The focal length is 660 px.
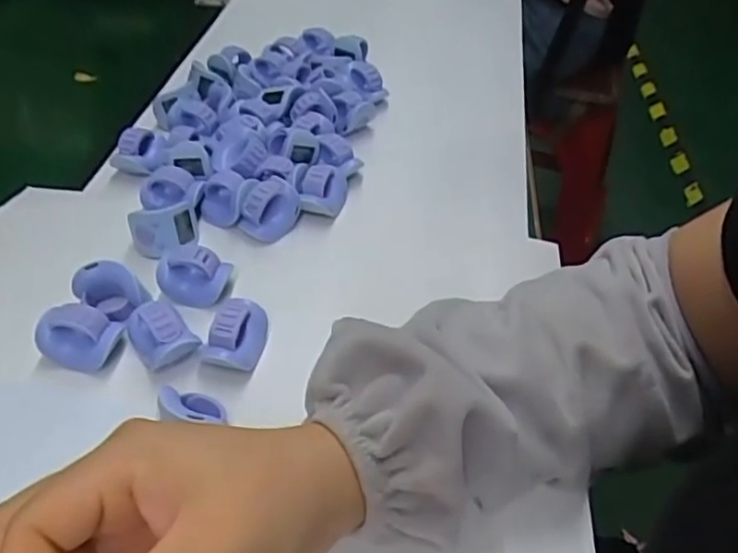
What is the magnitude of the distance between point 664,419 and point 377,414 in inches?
5.30

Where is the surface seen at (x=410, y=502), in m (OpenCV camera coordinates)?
(0.015, 0.083, 0.241)

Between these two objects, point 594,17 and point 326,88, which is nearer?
point 326,88

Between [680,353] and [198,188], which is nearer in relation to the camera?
[680,353]

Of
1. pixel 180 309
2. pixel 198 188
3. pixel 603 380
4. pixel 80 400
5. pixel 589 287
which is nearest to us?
pixel 603 380

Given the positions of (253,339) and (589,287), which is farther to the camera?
(253,339)

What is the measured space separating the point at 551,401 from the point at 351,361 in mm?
85

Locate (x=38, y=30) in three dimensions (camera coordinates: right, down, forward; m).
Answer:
(-0.532, -0.396, 1.055)

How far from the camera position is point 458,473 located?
0.765 ft

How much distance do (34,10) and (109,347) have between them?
88.3cm

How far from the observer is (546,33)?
1014 millimetres

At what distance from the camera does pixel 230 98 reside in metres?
0.525

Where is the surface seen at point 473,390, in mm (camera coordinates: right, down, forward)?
(39, 42, 242)

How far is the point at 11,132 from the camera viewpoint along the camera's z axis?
1.317 m

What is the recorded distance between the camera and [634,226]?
167.4 cm

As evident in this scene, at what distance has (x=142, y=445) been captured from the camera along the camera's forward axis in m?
0.213

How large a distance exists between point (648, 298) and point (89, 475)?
0.240 m

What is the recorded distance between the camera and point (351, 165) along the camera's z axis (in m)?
0.471

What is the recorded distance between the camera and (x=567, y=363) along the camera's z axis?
278mm

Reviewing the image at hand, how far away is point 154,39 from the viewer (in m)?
0.948

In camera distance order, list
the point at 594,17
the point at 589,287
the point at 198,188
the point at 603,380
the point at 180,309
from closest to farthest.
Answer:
the point at 603,380, the point at 589,287, the point at 180,309, the point at 198,188, the point at 594,17

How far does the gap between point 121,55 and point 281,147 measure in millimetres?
699

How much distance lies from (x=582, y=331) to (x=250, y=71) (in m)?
0.385
